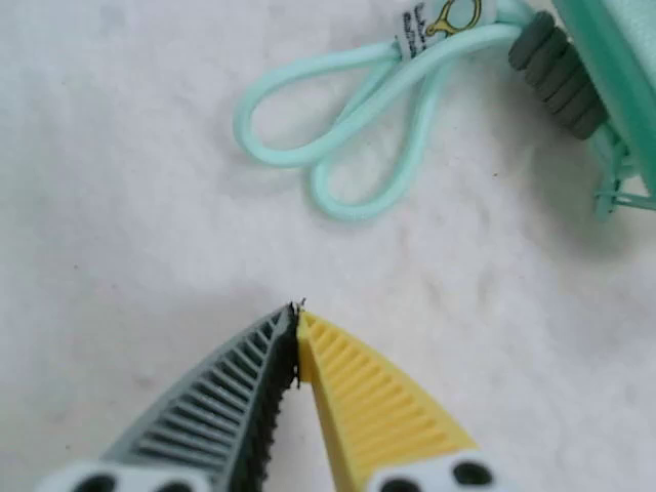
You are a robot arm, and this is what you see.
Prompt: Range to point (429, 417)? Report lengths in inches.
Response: 3.6 inches or so.

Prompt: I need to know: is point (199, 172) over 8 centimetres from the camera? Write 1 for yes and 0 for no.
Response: 1

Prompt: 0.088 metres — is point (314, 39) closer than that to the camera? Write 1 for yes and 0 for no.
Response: 0

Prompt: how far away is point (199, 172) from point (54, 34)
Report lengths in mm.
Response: It comes to 83 millimetres.

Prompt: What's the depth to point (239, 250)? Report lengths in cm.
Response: About 16.2 centimetres from the camera.

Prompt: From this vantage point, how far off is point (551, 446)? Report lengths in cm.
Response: The camera is 14.4 centimetres from point (551, 446).

